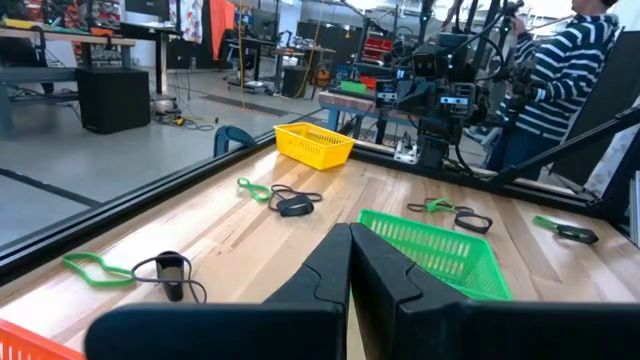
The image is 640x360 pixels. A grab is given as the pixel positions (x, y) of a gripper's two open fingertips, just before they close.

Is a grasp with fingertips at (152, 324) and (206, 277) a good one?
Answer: No

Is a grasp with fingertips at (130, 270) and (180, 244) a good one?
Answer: No

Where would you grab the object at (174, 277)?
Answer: [[133, 301], [188, 252]]

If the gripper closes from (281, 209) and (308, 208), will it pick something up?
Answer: No

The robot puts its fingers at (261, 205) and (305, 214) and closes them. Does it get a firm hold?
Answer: No

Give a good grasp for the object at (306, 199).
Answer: [[276, 199], [290, 221]]

